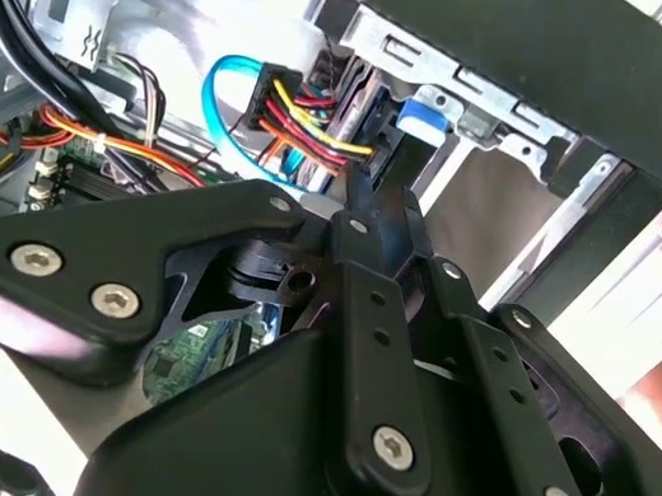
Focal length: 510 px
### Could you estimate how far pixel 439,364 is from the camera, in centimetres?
Pixel 439,364 sits about 10.2 centimetres away.

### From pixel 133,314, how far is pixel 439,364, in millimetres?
About 61 millimetres.

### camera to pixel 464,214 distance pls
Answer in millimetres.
It's 300 millimetres away.

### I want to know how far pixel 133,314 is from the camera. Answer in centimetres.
6.9 centimetres from the camera.

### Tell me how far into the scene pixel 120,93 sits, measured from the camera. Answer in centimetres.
It's roughly 32.0 centimetres from the lens.

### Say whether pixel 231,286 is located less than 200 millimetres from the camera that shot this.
yes

